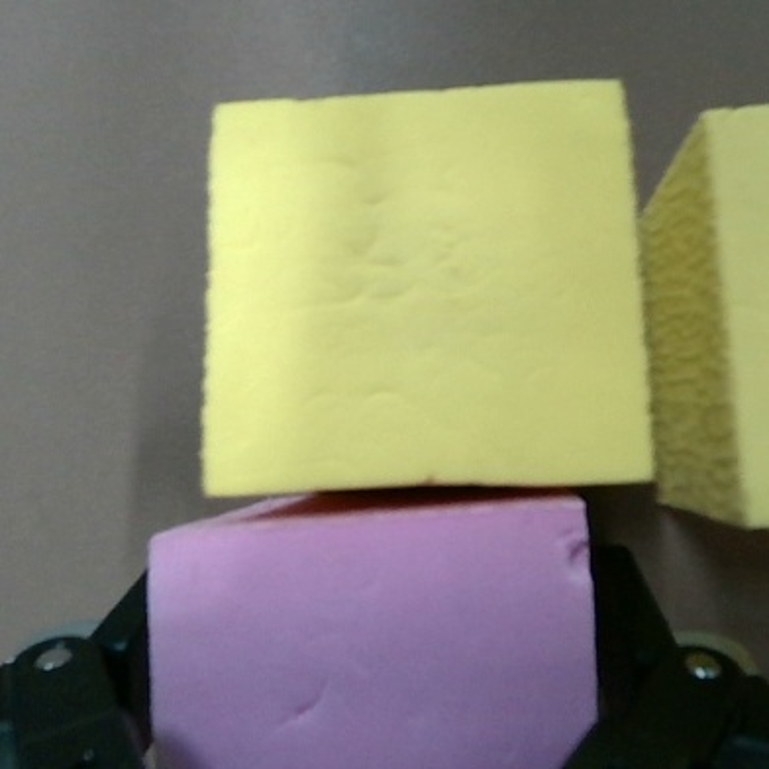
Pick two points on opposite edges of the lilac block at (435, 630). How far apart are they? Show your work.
Physical size ≈ 6.2 cm
Opposite edges: (152, 630), (593, 630)
Size in pixels = 593 − 152 = 441 px
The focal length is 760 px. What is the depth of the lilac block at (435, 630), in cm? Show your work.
Depth = focal length × physical size ÷ size in pixels = 760 × 6.2 ÷ 441 = 10.7 cm
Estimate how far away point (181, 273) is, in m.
0.174
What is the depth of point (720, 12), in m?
0.178
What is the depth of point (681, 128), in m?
0.173
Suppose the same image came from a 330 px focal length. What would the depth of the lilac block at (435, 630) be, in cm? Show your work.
Depth = focal length × physical size ÷ size in pixels = 330 × 6.2 ÷ 441 = 4.6 cm
